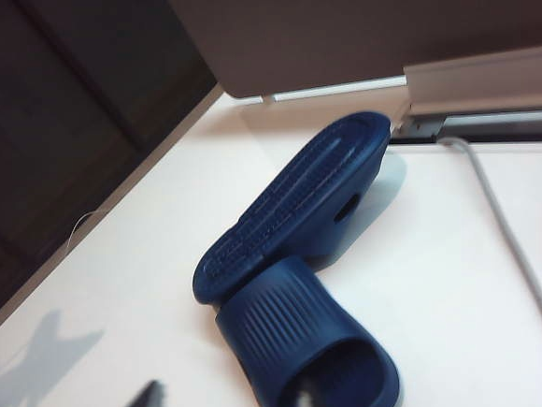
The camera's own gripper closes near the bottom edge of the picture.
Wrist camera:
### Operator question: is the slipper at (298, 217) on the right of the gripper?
Yep.

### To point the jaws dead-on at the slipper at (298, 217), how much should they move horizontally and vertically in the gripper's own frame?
Right 0.029 metres; down 0.131 metres.

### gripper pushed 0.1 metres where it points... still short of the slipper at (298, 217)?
Yep.

